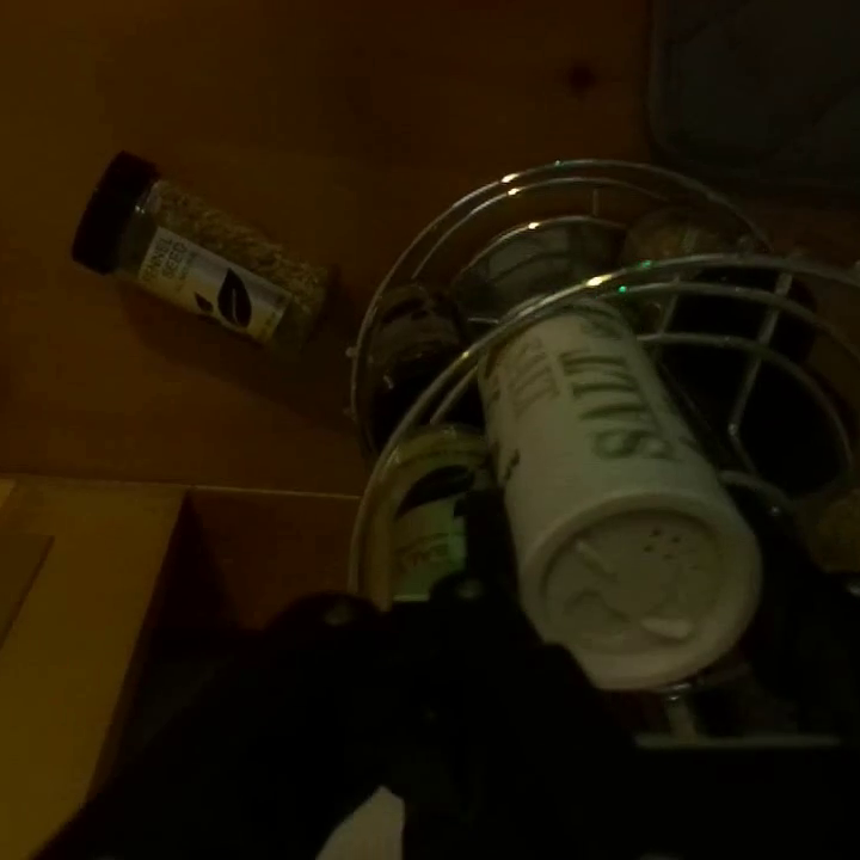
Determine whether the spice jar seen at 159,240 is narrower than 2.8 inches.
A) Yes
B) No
A)
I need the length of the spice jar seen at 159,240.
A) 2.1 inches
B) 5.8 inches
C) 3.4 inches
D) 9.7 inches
C)
